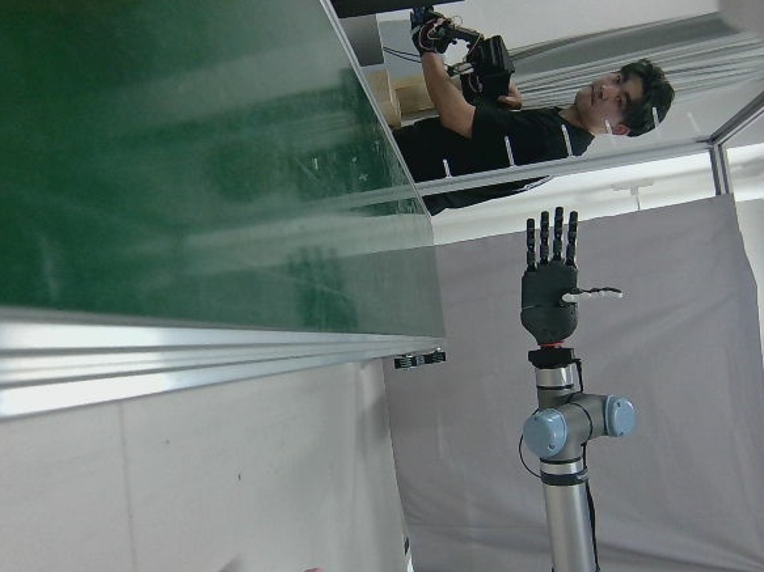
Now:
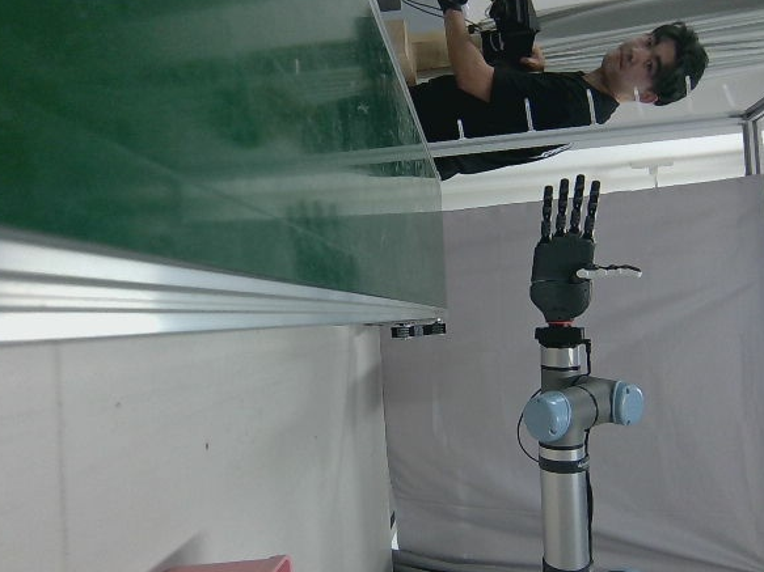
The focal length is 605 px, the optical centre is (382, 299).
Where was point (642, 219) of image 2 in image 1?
[623, 241]
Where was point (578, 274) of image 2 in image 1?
[564, 298]
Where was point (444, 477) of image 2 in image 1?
[454, 500]
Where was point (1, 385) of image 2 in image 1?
[82, 428]
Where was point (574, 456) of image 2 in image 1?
[573, 468]
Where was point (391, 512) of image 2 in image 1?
[404, 538]
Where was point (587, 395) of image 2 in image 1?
[581, 411]
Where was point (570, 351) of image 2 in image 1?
[563, 370]
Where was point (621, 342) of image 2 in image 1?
[613, 359]
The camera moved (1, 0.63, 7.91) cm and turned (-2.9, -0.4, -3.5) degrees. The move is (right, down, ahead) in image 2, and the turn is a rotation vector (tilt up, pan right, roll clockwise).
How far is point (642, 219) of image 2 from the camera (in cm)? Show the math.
In image 1: (623, 241)
Lens distortion: small
Corrected for the turn = (623, 241) rotated by (2.9, 0.4, 3.5) degrees = (633, 225)
Disparity in x = 633 - 642 = -9 px, too small to triangulate
Depth by eye ≈ 146.4 cm
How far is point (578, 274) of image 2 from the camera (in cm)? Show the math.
In image 1: (564, 298)
Lens distortion: small
Corrected for the turn = (564, 298) rotated by (2.9, 0.4, 3.5) degrees = (569, 279)
Disparity in x = 569 - 578 = -9 px, too small to triangulate
Depth by eye ≈ 111.8 cm
